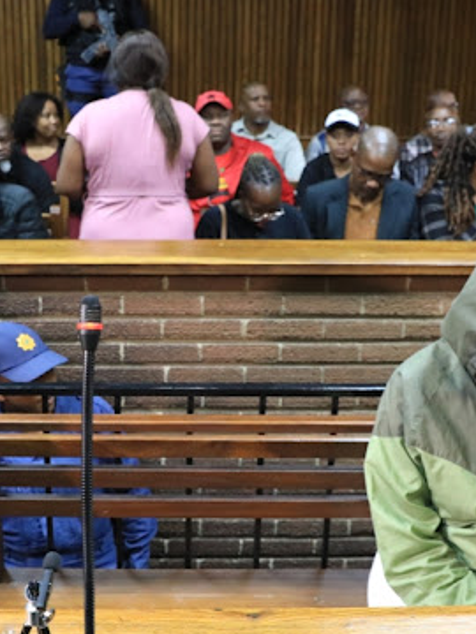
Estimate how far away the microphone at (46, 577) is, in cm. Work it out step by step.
Edge pixels: (55, 551), (36, 607)
Actual size across the view: about 7.3 cm
Size in pixels = sqrt((55 - 36)^2 + (607 - 551)^2) = 59 px
Focal length: about 970 px
Depth = focal length * actual size / size in pixels = 970 * 7.3 / 59 = 120.0 cm
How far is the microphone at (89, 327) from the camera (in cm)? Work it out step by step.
Edge pixels: (90, 294), (90, 352)
Actual size across the view: about 6.5 cm
Size in pixels = 352 - 294 = 58 px
Depth = focal length * actual size / size in pixels = 970 * 6.5 / 58 = 108.7 cm
